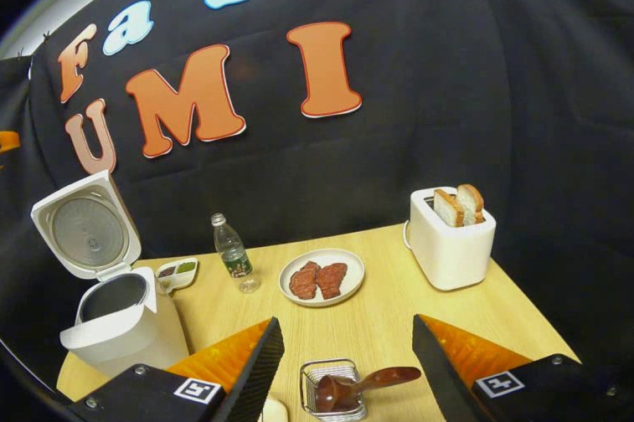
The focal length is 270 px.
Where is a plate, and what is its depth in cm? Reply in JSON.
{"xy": [326, 257], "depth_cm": 69.0}
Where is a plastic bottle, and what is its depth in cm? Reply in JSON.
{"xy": [225, 238], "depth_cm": 55.9}
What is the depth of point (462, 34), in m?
0.586
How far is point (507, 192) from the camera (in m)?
0.813
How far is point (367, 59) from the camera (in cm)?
63.2
